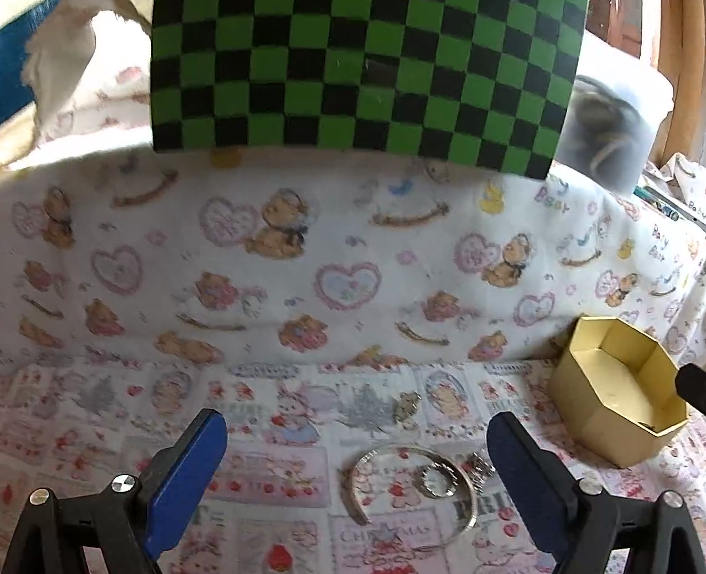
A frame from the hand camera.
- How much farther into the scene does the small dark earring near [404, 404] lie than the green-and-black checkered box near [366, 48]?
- approximately 97 millimetres
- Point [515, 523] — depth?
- approximately 132 millimetres
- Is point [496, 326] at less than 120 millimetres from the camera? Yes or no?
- no
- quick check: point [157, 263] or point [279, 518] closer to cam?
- point [279, 518]
